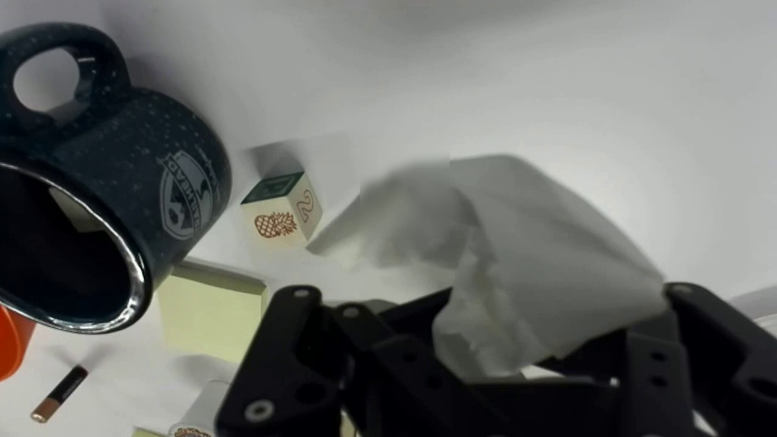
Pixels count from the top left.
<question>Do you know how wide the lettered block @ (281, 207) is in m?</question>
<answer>0.043 m.</answer>
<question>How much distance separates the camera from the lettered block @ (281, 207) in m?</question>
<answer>0.238 m.</answer>
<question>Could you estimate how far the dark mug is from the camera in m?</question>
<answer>0.191 m.</answer>
